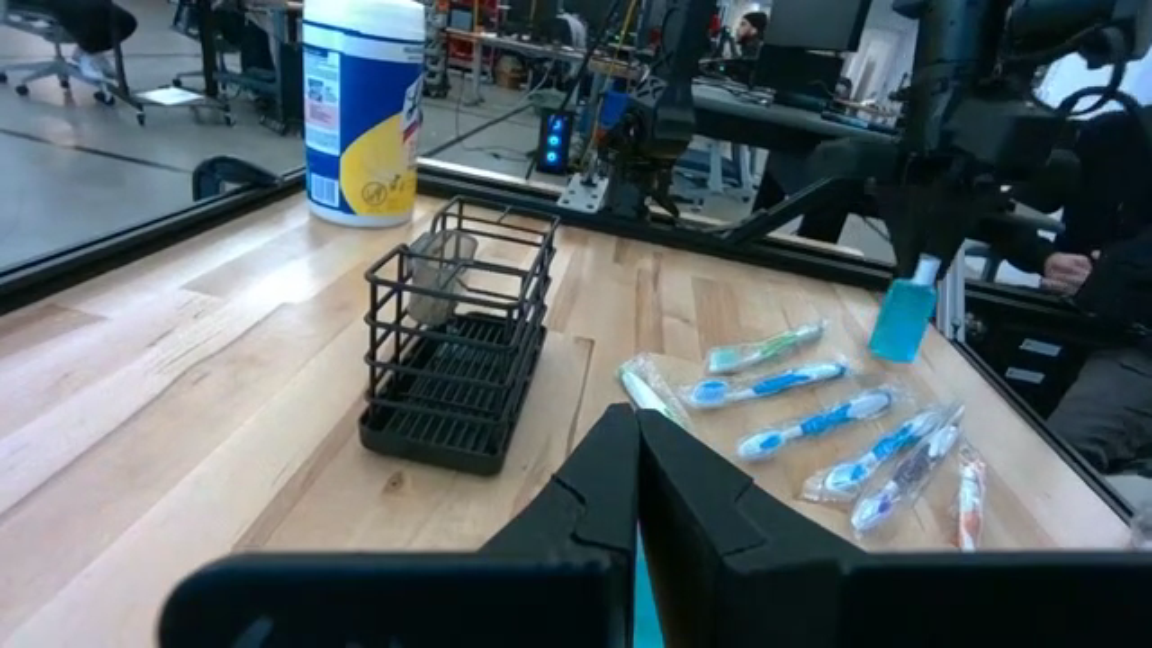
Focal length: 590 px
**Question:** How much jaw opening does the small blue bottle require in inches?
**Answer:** Around 1.5 inches.

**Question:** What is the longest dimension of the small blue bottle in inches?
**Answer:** Around 3.7 inches.

